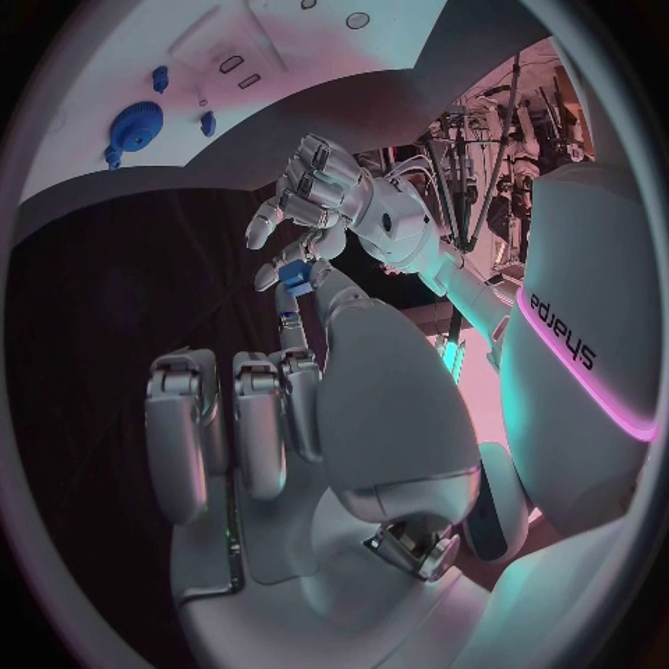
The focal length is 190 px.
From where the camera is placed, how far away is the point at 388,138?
0.419m

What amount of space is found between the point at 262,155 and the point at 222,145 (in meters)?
0.143

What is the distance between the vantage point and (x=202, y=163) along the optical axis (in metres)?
0.259

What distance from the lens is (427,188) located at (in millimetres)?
1244

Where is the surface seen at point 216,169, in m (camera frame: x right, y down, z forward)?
(-0.258, -0.298, 0.316)

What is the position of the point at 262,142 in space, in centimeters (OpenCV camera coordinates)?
(-13.9, -31.4, 29.4)

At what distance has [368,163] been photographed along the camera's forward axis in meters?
1.488

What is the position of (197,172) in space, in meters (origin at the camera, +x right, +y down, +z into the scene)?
(-0.280, -0.271, 0.278)

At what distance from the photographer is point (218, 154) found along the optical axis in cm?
25.7

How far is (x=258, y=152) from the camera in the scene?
0.331 m

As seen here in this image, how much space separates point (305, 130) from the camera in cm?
30.1

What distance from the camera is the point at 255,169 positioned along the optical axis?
43.0 cm

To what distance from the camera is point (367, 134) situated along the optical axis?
1.239 ft
